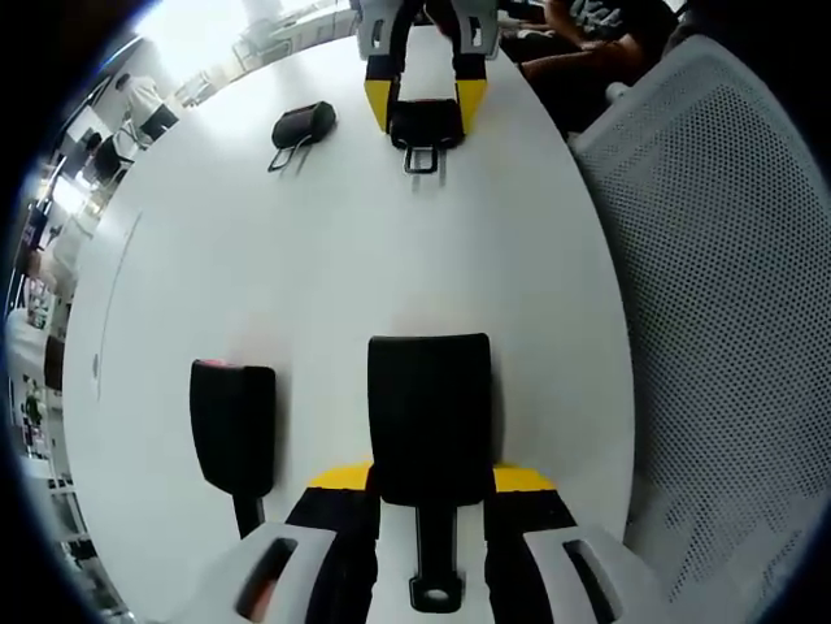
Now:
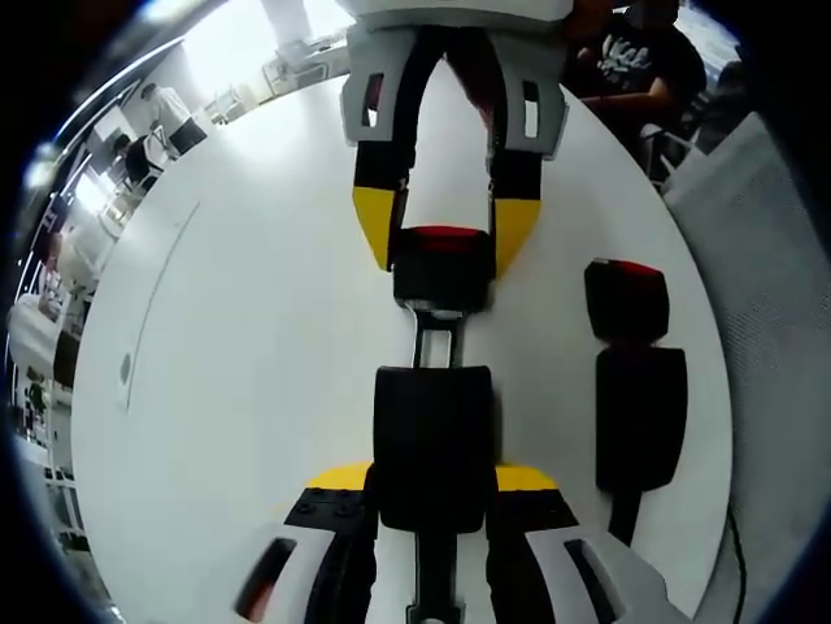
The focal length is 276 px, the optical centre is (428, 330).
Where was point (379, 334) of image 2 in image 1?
[215, 323]
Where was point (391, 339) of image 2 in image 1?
[220, 327]
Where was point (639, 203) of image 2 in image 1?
[517, 153]
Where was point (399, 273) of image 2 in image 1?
moved
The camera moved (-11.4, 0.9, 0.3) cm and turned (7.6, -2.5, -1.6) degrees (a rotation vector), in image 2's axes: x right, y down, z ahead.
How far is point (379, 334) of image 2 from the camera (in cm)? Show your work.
Match in image 1: (215, 323)
Lens distortion: too large to triangulate
Estimated depth: about 15.2 cm
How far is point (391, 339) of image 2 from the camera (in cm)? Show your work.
Match in image 1: (220, 327)
Lens distortion: too large to triangulate
Estimated depth: about 15.1 cm
